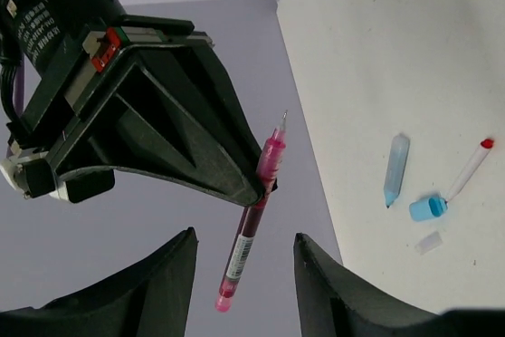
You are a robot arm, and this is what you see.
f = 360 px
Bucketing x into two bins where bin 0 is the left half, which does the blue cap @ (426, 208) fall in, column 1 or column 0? column 1
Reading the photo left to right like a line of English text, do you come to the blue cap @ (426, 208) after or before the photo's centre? after
